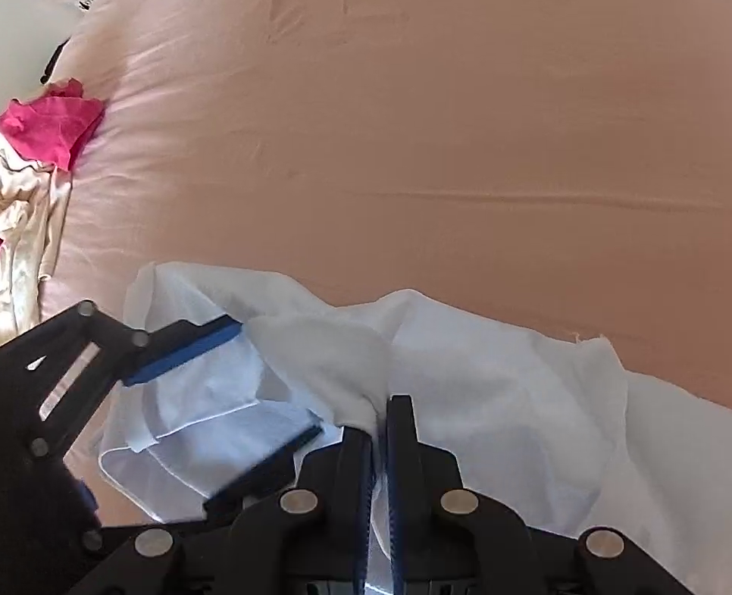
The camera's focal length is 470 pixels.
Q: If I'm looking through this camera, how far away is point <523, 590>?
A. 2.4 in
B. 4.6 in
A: A.
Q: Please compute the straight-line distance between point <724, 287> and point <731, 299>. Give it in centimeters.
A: 0.6 cm
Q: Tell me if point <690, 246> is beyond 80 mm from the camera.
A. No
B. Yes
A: B.
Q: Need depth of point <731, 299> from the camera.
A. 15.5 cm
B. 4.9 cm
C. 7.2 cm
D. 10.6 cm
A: A.
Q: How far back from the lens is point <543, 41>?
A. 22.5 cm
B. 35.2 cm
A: A.
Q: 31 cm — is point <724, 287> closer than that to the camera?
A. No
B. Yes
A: B.
